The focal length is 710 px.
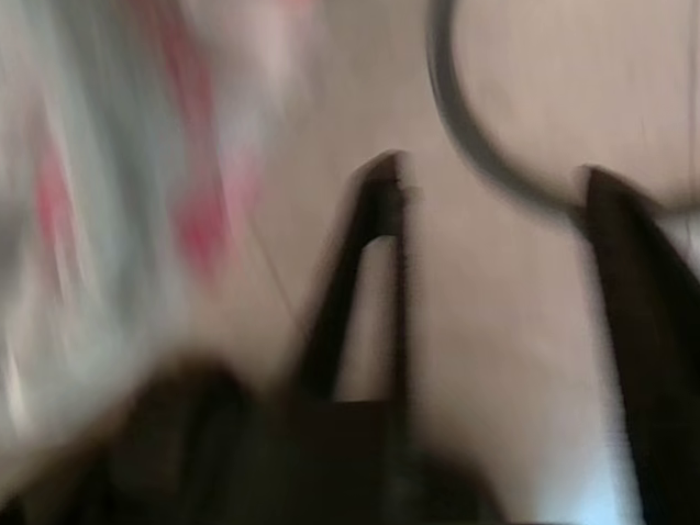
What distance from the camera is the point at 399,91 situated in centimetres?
43.7

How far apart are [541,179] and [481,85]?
0.08 meters

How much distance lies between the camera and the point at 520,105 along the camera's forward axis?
429mm

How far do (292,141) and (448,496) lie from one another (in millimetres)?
362

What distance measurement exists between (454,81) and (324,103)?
8.5 centimetres

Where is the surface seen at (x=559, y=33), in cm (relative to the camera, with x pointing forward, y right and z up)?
(39.4, 12.2, 13.4)

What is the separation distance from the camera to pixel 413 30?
1.341 feet

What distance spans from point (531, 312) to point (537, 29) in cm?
23.5

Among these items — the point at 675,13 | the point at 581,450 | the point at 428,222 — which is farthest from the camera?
the point at 581,450

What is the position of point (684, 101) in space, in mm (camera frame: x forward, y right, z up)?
(406, 204, 98)

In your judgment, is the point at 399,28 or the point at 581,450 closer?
the point at 399,28

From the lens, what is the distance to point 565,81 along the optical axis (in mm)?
413

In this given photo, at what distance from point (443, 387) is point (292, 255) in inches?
7.35

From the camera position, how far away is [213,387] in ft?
2.04

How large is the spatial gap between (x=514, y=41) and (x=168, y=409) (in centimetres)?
39.1

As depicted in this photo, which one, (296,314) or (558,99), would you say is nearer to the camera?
(558,99)

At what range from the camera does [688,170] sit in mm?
437

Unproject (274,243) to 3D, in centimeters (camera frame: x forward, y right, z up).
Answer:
(53.6, -5.6, 1.5)

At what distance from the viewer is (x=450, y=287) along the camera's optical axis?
541 mm

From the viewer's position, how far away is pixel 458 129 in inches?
17.31

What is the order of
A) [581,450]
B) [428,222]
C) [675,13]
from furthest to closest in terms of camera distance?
1. [581,450]
2. [428,222]
3. [675,13]

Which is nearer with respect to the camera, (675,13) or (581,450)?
(675,13)

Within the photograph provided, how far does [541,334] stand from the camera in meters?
0.56
